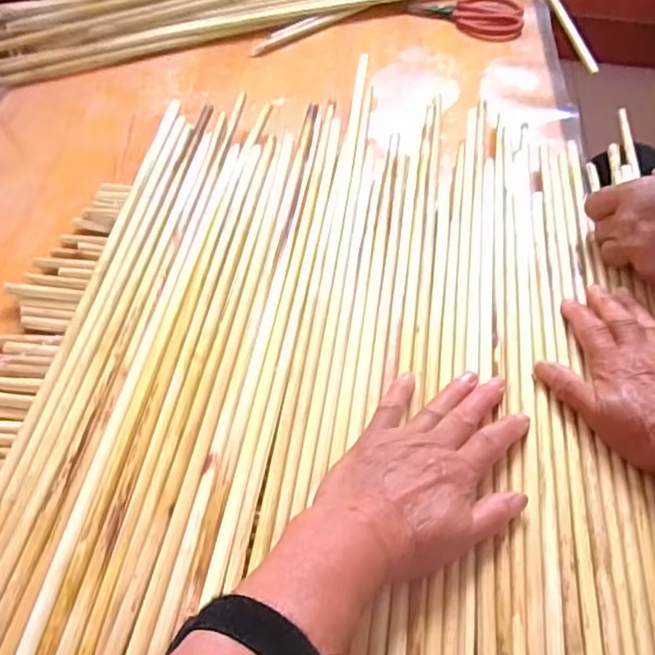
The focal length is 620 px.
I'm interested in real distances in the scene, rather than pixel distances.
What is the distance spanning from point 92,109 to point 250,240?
27.4 cm

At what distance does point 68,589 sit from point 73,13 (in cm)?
62.2

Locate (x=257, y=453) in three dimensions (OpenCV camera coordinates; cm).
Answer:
(-4.4, 7.9, 38.3)

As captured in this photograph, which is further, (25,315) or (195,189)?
(195,189)

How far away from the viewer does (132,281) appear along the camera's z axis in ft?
1.532

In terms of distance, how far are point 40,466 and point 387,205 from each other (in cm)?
33.5

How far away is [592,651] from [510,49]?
2.099 ft

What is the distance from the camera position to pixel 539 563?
0.351 meters

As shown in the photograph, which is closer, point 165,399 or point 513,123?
point 165,399

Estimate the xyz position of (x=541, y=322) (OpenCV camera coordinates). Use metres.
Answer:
(0.159, -0.003, 0.464)

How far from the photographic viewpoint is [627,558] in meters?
0.351

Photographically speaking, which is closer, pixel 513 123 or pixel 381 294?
pixel 381 294

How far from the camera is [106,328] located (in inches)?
17.33

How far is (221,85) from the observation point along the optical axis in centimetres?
67.1

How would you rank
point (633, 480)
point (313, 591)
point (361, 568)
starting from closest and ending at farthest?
point (313, 591), point (361, 568), point (633, 480)

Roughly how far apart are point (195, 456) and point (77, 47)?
1.693ft

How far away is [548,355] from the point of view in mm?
444

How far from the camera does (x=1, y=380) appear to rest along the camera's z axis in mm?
429

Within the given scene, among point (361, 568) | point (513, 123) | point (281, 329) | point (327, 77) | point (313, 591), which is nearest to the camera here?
point (313, 591)

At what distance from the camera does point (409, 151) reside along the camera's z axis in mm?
584

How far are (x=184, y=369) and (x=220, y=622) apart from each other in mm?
213

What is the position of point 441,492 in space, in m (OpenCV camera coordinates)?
(0.064, 0.093, 0.343)

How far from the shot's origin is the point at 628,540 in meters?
0.358
